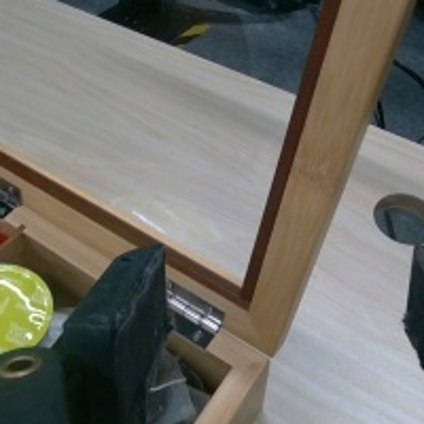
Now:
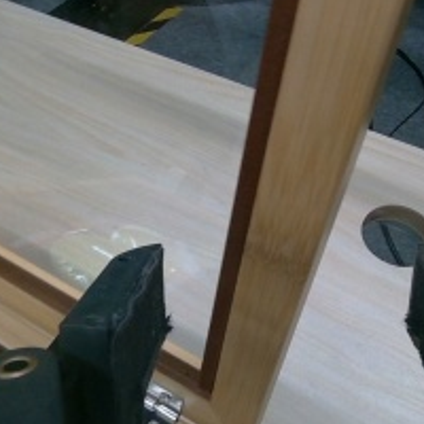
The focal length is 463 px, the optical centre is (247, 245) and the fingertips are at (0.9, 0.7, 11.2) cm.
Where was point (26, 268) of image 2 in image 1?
[100, 205]
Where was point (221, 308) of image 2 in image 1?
[265, 230]
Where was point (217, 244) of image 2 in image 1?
[246, 216]
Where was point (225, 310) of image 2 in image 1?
[268, 231]
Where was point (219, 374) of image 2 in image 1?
[257, 287]
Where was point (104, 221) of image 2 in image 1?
[148, 192]
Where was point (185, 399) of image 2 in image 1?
[226, 312]
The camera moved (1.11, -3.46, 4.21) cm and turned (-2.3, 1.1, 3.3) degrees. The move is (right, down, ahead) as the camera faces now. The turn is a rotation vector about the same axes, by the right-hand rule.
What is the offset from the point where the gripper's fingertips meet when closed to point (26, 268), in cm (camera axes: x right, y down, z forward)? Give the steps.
Same point in image 1: (100, 205)
Lens distortion: small
Corrected for the turn = (100, 205) rotated by (2.3, -1.1, -3.3) degrees = (87, 195)
Parallax in y = 195 - 268 = -73 px
Pixels from centre = 195 - 245 = -50 px
Depth = (focal length * move down - pixels from centre * move ahead) / parallax = (463 * (-3.46) - (-50) * 4.21) / (-73) = (-1601.98 - (-210.5)) / (-73) = -1391.48 / (-73) = 19.1 cm
Right of the camera = (x - centre x) * depth / focal length = (26 - 247) * 19.1 / 463 = -9.1 cm
Down from the camera = (y - centre y) * depth / focal length = (268 - 245) * 19.1 / 463 = 0.9 cm
Offset = (right, down, depth) - fingertips = (-9.1, 0.9, 19.1) - (0.9, 0.7, 11.2) = (-10.0, 0.2, 7.9) cm
Would the fingertips close on that exact spot? no
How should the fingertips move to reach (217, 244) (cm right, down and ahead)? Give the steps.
Same point in image 1: (246, 216)
Lens distortion: small
Corrected for the turn = (246, 216) rotated by (2.3, -1.1, -3.3) degrees = (235, 198)
Parallax in y = 198 - 244 = -46 px
Pixels from centre = 198 - 245 = -47 px
Depth = (focal length * move down - pixels from centre * move ahead) / parallax = (463 * (-3.46) - (-47) * 4.21) / (-46) = (-1601.98 - (-197.87)) / (-46) = -1404.11 / (-46) = 30.5 cm
Right of the camera = (x - centre x) * depth / focal length = (217 - 247) * 30.5 / 463 = -2.0 cm
Down from the camera = (y - centre y) * depth / focal length = (244 - 245) * 30.5 / 463 = -0.1 cm
Offset = (right, down, depth) - fingertips = (-2.0, -0.1, 30.5) - (0.9, 0.7, 11.2) = (-2.9, -0.8, 19.3) cm
Would the fingertips close on that exact spot? no
